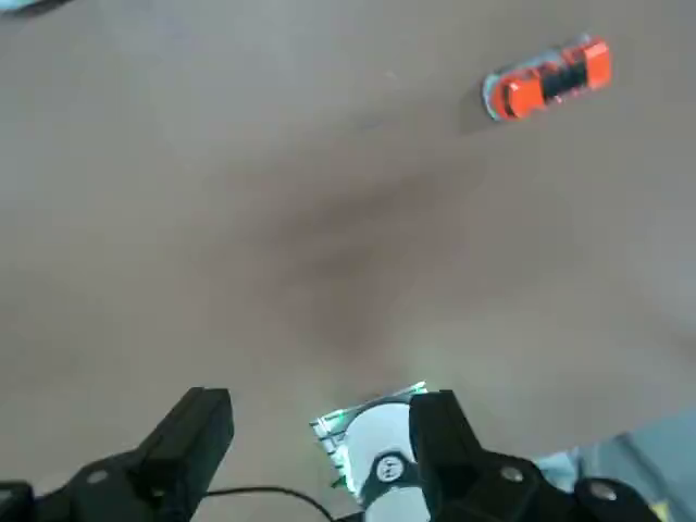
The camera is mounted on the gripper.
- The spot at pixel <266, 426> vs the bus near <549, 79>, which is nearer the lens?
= bus near <549, 79>
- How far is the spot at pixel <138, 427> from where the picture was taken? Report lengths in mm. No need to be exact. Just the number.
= 662
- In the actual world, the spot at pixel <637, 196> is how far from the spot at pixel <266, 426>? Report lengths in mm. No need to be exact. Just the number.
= 649
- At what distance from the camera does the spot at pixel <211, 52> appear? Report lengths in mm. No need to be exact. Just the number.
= 439
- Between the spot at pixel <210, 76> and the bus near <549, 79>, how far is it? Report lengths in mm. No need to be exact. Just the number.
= 357
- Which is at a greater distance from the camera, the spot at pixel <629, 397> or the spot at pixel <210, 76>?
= spot at pixel <629, 397>
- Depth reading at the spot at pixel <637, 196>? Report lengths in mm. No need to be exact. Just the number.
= 564
